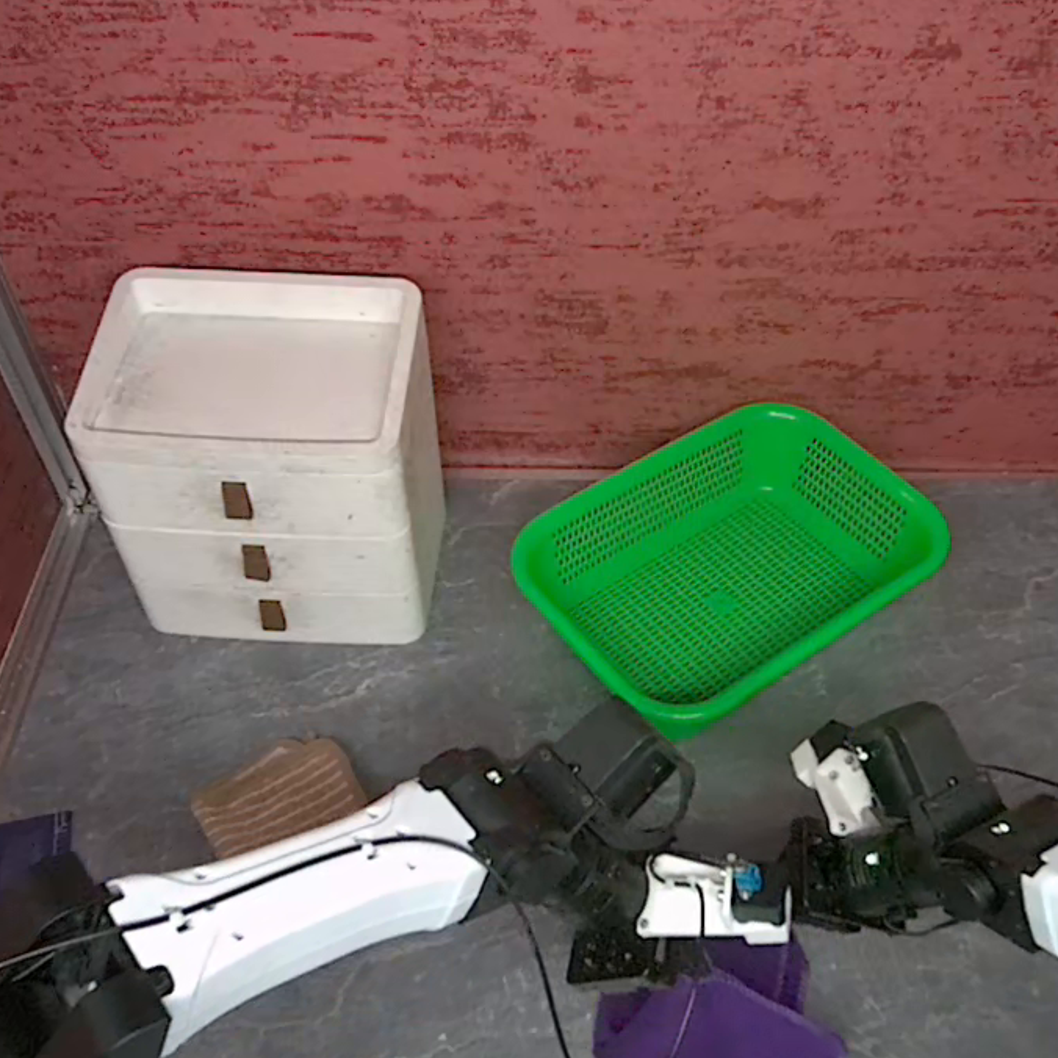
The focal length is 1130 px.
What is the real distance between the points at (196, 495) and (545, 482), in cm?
41.0
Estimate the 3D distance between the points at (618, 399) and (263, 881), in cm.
78.4
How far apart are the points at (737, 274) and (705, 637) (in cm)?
34.6
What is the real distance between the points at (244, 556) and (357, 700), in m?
0.17
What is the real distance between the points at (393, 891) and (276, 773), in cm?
47.0
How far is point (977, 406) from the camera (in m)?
1.19
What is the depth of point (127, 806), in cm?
98.7
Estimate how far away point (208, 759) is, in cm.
101.3
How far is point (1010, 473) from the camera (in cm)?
126.9
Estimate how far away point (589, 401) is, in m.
1.19
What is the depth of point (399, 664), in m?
1.08
